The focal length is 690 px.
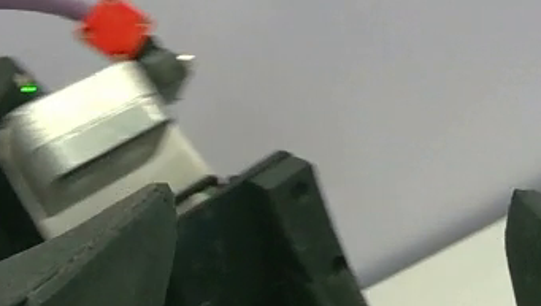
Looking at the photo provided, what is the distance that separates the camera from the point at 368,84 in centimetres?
71.7

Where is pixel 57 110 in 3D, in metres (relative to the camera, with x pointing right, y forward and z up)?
(-0.060, 0.204, 0.013)

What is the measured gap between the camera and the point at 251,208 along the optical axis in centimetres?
25.7

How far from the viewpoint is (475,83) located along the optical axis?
77.4 centimetres

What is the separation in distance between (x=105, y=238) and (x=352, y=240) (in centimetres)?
73.7

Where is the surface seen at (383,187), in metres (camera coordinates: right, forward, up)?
(0.134, 0.804, -0.040)

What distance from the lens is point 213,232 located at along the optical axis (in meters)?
0.250

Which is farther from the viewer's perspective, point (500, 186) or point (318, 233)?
point (500, 186)

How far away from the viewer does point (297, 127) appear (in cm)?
71.3

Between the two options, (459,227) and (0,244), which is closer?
(0,244)

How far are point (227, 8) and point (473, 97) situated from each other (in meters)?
0.328

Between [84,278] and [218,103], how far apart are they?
1.855 ft

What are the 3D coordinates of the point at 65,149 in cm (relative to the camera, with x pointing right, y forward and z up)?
(-5.6, 20.1, 0.1)

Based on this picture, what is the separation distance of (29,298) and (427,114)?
717mm

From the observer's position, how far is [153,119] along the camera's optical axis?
212 mm

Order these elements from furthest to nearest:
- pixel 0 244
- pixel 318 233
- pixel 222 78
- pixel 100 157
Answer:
pixel 222 78, pixel 0 244, pixel 318 233, pixel 100 157

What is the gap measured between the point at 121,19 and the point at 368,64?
1.649ft

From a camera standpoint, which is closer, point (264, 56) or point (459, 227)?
point (264, 56)

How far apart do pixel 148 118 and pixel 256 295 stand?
9.0 cm

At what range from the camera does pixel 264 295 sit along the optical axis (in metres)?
0.269

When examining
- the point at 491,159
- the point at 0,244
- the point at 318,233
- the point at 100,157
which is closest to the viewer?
the point at 100,157

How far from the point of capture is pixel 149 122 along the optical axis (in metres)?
0.211

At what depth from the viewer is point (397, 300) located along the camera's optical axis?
0.852 meters
